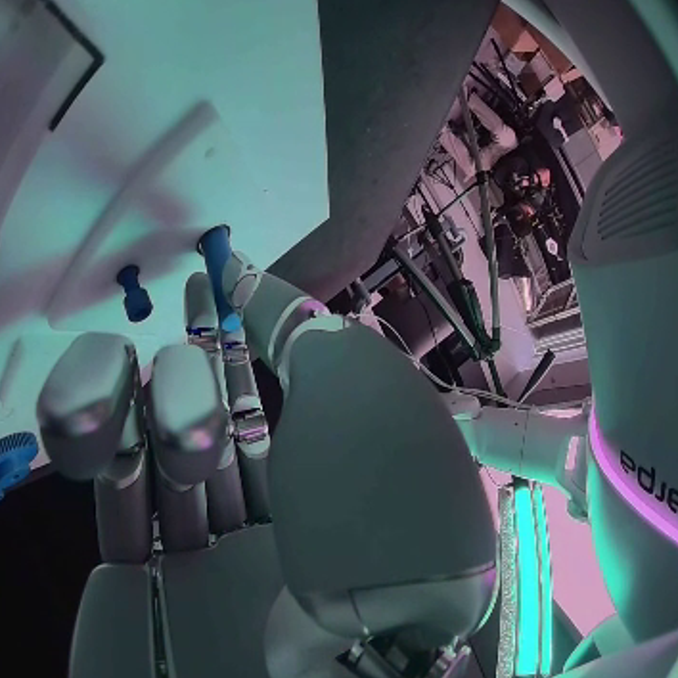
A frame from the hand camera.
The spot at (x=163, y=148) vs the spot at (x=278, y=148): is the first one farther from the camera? no
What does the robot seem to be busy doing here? Handling a blue peg at a pale board.
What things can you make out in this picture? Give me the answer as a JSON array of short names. ["robot hand", "blue pegs", "blue ridged part", "pale board", "robot body part with lettering", "cables", "glowing light strip", "cluttered background"]
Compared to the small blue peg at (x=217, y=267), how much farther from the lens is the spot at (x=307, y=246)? The spot at (x=307, y=246) is 5.9 inches farther back.
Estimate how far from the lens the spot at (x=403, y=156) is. The depth is 9.3 inches.
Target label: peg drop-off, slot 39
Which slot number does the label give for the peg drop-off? The label gives slot 39 for the peg drop-off.
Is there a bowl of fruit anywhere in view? No, there isn't.
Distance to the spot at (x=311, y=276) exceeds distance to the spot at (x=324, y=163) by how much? Estimated 8.3 inches.
